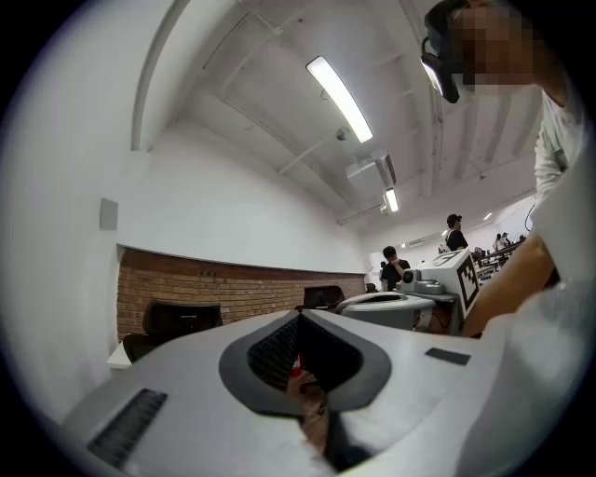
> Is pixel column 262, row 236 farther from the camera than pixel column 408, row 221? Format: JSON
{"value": false}
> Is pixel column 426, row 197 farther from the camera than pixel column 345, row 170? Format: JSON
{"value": true}
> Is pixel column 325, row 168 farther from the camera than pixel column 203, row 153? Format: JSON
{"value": true}
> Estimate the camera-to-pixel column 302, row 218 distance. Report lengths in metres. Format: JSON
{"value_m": 2.68}
